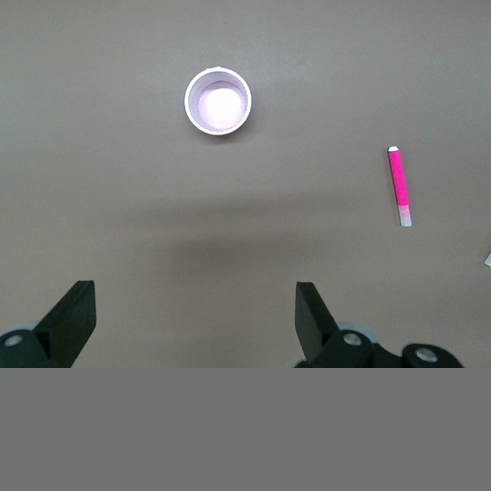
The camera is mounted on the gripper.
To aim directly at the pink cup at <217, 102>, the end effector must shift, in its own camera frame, up.
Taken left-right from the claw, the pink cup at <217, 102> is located 9 mm to the right.
